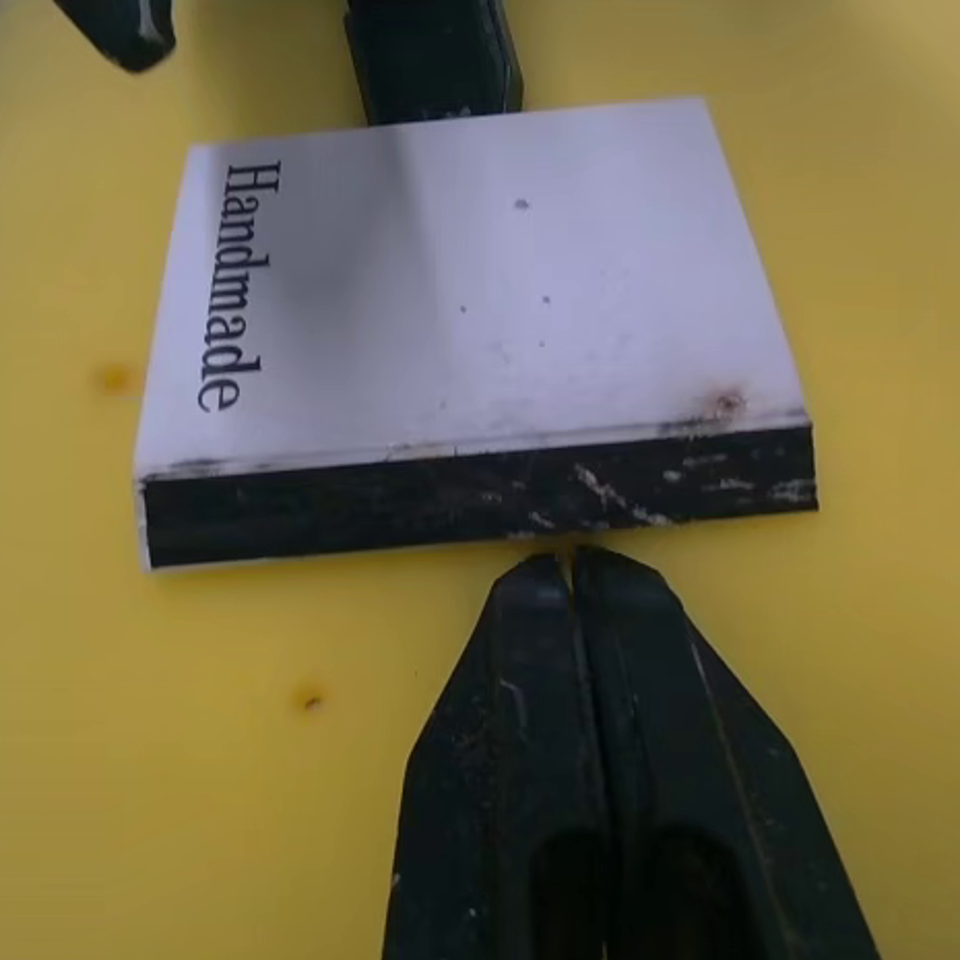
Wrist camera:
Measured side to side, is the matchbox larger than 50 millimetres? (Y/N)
Y.
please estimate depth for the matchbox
108 millimetres.
